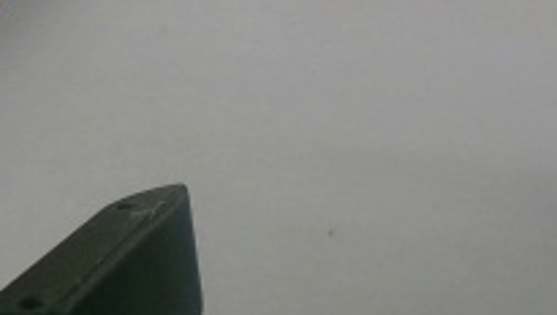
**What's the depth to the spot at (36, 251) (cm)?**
18 cm.

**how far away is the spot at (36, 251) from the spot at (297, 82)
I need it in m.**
0.09 m.

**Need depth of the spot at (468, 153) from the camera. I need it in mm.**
174 mm.

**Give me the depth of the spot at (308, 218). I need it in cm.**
17 cm.

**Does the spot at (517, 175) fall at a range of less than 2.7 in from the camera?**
No.

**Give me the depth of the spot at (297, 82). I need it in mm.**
207 mm.

